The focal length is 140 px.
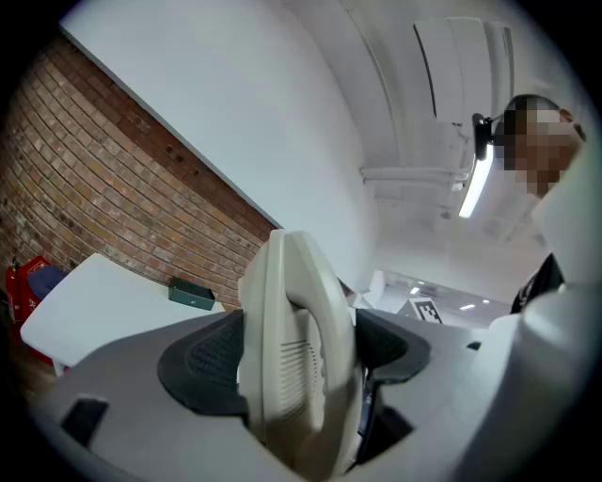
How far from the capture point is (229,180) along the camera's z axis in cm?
67.0

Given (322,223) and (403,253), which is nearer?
(322,223)

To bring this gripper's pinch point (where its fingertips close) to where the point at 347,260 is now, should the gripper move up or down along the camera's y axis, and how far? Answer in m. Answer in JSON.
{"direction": "down", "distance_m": 0.209}

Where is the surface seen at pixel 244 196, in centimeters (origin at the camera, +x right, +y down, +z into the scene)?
(-33.1, -26.7, 77.8)

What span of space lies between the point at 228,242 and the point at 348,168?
4.917 feet

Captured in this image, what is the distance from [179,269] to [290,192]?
0.857 m

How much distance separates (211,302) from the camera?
69.5cm

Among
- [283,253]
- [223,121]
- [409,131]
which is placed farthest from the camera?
[409,131]

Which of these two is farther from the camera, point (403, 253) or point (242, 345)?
point (403, 253)

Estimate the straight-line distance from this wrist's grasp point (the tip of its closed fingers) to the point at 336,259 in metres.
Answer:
1.650

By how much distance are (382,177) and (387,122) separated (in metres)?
0.721

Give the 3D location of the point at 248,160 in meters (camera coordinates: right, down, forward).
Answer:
(-0.289, -0.454, 0.704)

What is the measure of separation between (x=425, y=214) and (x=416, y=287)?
350.3 centimetres

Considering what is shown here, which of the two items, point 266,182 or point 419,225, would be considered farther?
point 419,225

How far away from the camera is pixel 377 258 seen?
2.932m

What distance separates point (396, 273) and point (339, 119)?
290.4cm

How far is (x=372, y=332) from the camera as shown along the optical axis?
0.197ft

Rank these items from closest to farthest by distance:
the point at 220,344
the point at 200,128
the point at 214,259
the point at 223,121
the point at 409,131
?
the point at 220,344
the point at 200,128
the point at 223,121
the point at 214,259
the point at 409,131

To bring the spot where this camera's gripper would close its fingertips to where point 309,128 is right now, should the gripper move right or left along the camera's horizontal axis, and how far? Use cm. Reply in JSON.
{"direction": "right", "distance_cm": 6.6}

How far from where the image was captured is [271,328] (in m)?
0.065

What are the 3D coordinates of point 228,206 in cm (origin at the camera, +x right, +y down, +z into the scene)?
(-45.1, -22.0, 81.5)

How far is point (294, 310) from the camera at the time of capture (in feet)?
0.255

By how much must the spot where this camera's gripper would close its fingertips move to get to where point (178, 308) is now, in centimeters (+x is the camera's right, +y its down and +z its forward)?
(-60.1, 26.8, 41.7)

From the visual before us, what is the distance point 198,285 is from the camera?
29.76 inches

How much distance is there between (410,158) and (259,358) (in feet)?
7.801

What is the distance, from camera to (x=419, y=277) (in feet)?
7.539

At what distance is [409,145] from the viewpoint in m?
1.343
